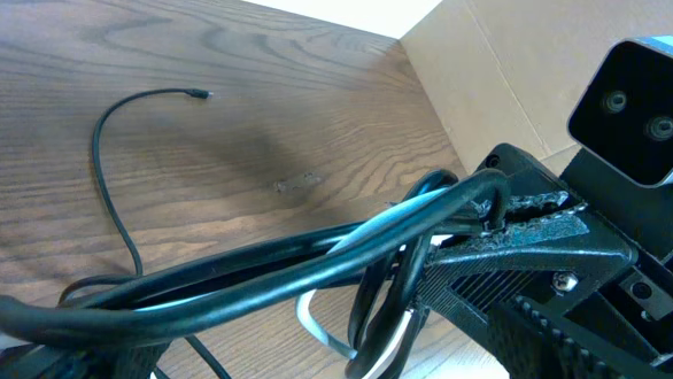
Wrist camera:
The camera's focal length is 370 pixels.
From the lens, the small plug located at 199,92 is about forty-four centimetres away.
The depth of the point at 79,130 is thirty-three centimetres.
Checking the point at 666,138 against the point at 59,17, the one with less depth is the point at 666,138.
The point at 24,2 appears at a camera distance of thirty-five centimetres.
